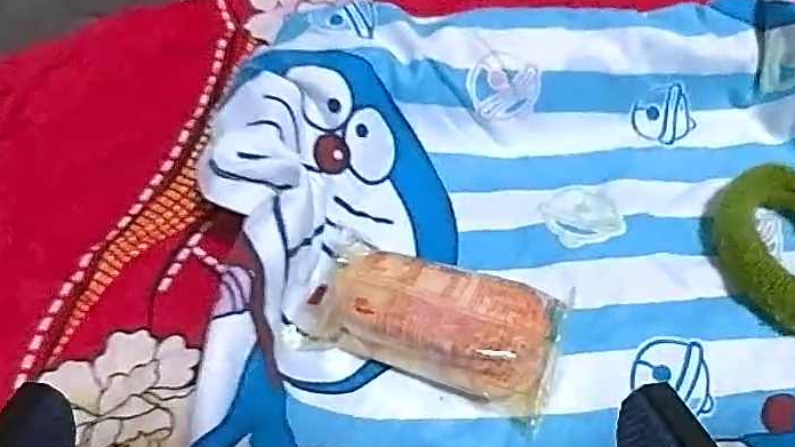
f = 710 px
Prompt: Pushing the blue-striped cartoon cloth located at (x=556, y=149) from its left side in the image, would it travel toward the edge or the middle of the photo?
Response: The edge.

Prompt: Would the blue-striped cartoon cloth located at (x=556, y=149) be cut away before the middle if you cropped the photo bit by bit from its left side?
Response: No.

